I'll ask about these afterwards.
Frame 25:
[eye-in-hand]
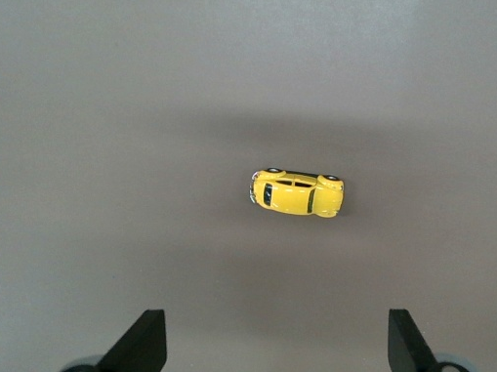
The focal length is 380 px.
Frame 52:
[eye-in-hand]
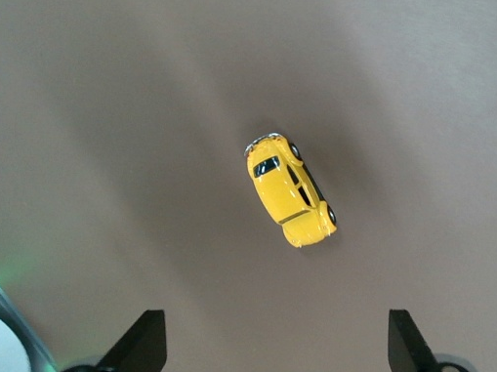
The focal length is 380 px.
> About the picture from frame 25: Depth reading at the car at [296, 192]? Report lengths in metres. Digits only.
0.421
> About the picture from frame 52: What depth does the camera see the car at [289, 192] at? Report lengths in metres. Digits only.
0.318
